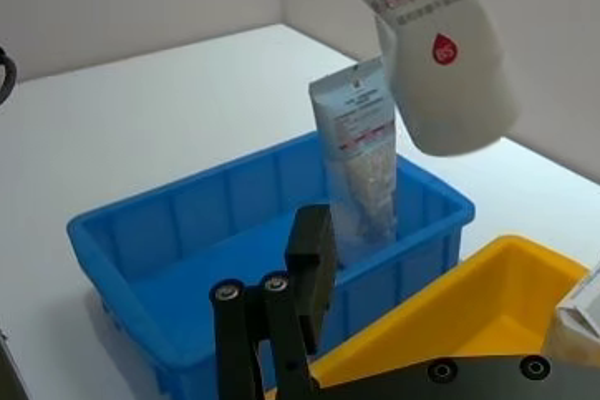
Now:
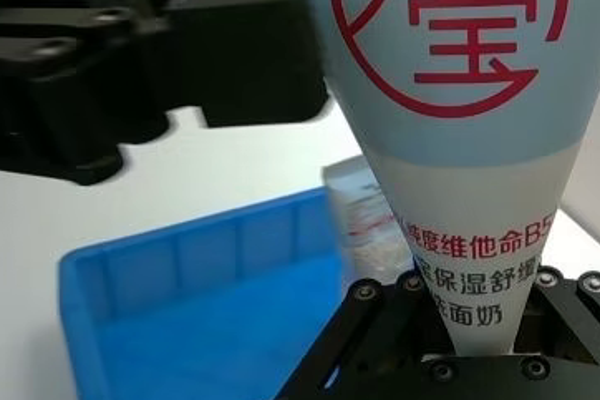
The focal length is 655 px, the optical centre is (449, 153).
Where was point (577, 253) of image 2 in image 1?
[535, 172]
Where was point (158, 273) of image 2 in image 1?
[158, 232]
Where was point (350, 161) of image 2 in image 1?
[332, 80]
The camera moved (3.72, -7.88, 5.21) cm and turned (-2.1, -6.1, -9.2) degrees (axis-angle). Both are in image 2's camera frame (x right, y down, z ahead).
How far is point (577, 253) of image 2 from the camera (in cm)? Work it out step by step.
Match in image 1: (535, 172)
Lens distortion: small
Corrected for the turn = (535, 172) rotated by (2.1, 6.1, 9.2) degrees = (605, 168)
Parallax in y = 168 − 253 = -85 px
Pixels from centre = 168 − 153 = 15 px
Depth = (focal length × move down − pixels from centre × move ahead) ÷ parallax = (655 × (-7.88) − 15 × 5.21) ÷ (-85) = (-5161.4 − 78.15) ÷ (-85) = -5239.55 ÷ (-85) = 61.6 cm
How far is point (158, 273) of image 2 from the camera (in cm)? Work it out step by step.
Match in image 1: (158, 232)
Lens distortion: small
Corrected for the turn = (158, 232) rotated by (2.1, 6.1, 9.2) degrees = (232, 165)
Parallax in y = 165 − 273 = -108 px
Pixels from centre = 165 − 153 = 12 px
Depth = (focal length × move down − pixels from centre × move ahead) ÷ parallax = (655 × (-7.88) − 12 × 5.21) ÷ (-108) = (-5161.4 − 62.52) ÷ (-108) = -5223.92 ÷ (-108) = 48.4 cm
